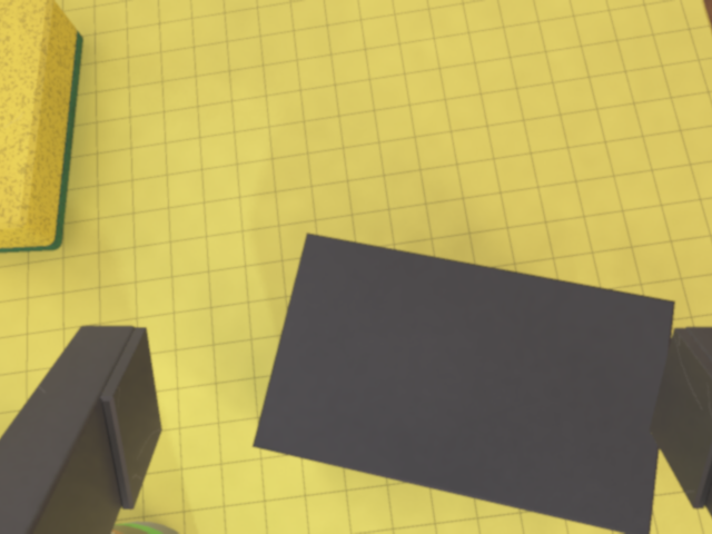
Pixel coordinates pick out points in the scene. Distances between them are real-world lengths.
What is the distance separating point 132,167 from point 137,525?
15.6 centimetres

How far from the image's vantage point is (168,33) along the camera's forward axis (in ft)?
1.142

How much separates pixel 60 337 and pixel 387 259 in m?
0.176

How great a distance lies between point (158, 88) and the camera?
34.0cm

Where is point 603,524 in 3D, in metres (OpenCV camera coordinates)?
(0.061, 0.064, 0.177)

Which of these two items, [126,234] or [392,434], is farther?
[126,234]

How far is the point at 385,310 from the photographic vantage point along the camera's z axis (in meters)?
0.197

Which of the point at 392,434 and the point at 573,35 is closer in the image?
the point at 392,434

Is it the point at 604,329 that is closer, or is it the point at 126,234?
the point at 604,329

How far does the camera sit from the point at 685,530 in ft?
0.869

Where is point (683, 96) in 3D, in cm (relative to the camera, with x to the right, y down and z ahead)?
(14.4, -7.5, 31.4)

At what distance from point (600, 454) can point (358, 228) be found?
0.513 ft

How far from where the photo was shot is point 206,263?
0.312 metres

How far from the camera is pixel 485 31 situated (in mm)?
333

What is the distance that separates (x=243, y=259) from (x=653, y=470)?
7.43 inches

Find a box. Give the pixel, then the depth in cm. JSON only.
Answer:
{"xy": [471, 382], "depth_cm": 19.0}

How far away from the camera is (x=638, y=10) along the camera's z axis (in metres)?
0.328

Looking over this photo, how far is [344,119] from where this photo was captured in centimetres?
32.6
